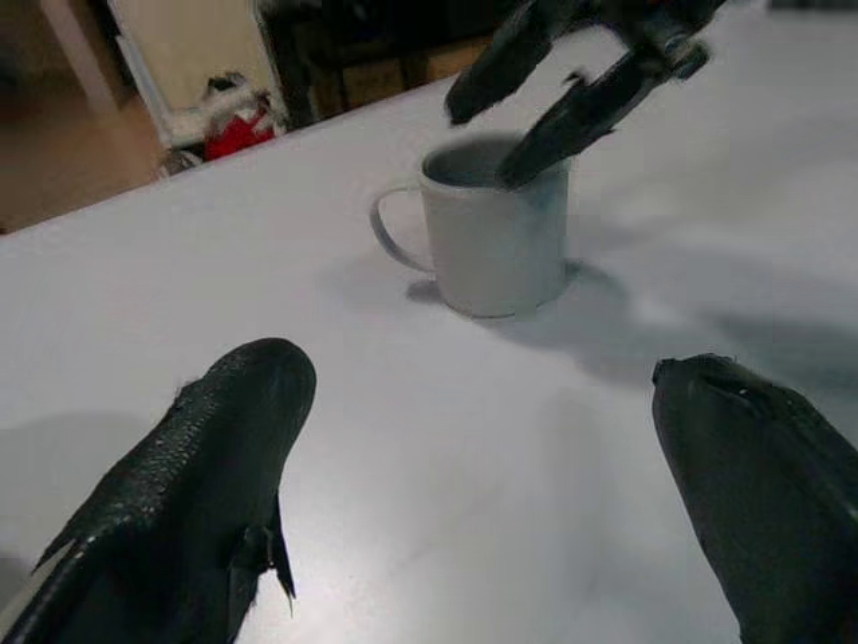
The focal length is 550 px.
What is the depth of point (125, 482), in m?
0.06
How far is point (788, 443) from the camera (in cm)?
6.8
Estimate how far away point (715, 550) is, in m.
0.08
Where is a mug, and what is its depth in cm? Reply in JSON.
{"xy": [496, 238], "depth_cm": 26.9}
